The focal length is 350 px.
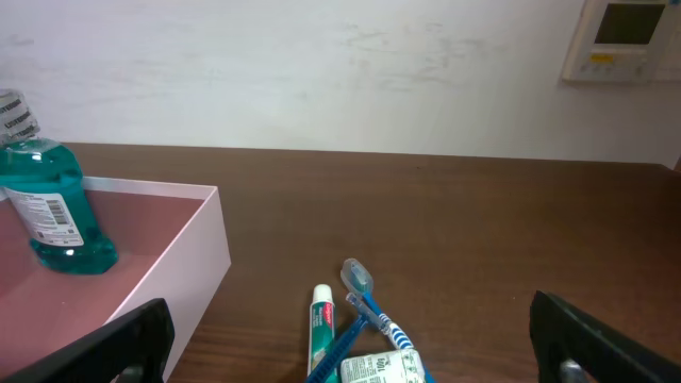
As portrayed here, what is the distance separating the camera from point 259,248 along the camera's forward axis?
0.383 m

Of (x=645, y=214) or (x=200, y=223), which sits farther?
(x=645, y=214)

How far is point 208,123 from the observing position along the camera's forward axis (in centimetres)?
61.6

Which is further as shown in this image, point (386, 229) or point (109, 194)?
point (386, 229)

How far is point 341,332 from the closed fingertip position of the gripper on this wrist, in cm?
21.0

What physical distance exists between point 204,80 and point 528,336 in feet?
1.974

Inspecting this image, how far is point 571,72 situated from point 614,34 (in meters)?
0.071

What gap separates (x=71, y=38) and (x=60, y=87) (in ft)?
0.309

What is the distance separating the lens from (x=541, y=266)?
14.50 inches

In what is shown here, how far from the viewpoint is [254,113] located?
603 millimetres

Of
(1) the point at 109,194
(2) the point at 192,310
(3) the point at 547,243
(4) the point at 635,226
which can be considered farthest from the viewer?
(4) the point at 635,226

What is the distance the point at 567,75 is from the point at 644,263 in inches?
12.36

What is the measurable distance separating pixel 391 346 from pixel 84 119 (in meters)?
0.658

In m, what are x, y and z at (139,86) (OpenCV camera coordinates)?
(-0.337, -0.177, 0.585)

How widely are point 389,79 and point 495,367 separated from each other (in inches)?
17.31

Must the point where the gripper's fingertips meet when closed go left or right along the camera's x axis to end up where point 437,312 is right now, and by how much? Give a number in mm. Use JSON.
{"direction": "right", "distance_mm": 90}

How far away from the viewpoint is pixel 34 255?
339 millimetres

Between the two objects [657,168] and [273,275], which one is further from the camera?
[657,168]

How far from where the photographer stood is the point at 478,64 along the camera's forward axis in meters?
0.548

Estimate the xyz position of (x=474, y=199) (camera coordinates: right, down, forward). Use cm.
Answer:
(19.5, 1.3, 49.2)

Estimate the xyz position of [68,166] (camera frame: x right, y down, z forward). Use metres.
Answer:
(-0.227, -0.020, 0.288)

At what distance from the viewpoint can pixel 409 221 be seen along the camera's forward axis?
0.438 m

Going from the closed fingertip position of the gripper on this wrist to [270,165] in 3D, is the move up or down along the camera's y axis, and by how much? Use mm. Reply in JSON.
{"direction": "up", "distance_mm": 76}

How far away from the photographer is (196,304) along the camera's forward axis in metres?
0.286

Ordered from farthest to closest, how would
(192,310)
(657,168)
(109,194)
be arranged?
(657,168), (109,194), (192,310)

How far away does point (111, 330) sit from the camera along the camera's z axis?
71 mm

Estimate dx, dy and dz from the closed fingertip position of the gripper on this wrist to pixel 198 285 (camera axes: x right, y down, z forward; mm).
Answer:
(-116, 45, 192)
